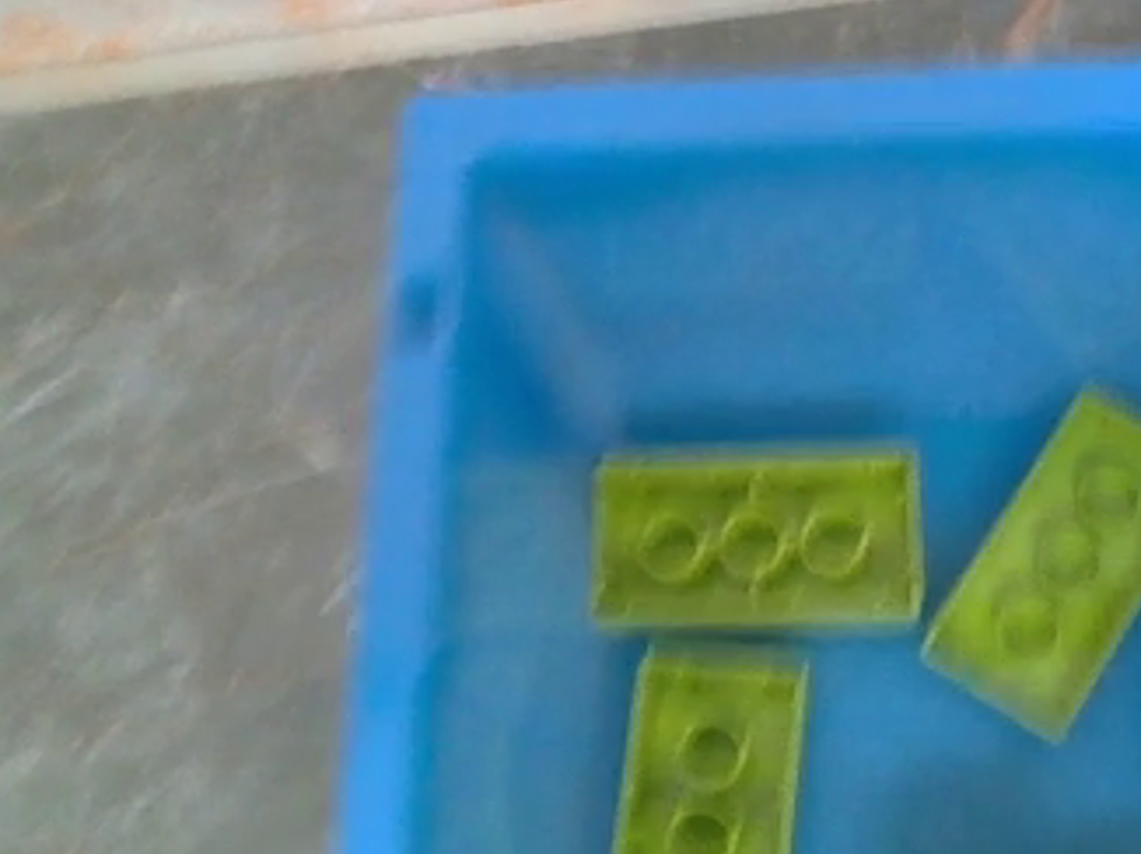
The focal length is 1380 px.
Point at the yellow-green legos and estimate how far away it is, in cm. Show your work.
Pixel: (757, 540)
Edges: (757, 453), (757, 628)
Span in pixels = 628 − 453 = 175 px
Real span ≈ 3.6 cm
Distance from the camera = focal length × real span ÷ span in pixels = 1380 × 3.6 ÷ 175 = 28.4 cm
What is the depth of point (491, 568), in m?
0.207
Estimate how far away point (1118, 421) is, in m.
0.276
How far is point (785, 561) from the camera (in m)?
0.267
